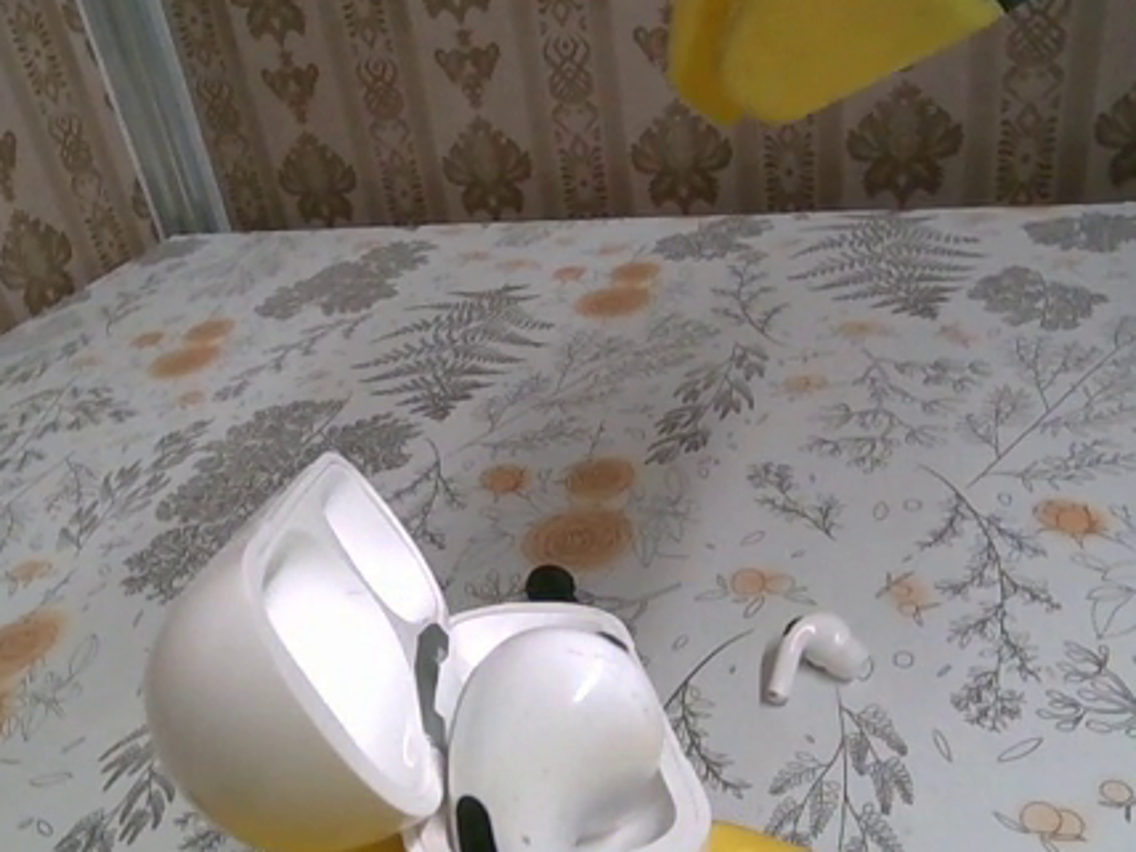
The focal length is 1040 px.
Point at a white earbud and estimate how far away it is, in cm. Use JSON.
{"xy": [816, 640], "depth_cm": 29.2}
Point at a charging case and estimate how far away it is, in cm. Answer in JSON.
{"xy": [298, 683], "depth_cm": 6.2}
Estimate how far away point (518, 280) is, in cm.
60.1
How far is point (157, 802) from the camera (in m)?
0.291
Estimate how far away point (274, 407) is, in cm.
50.5
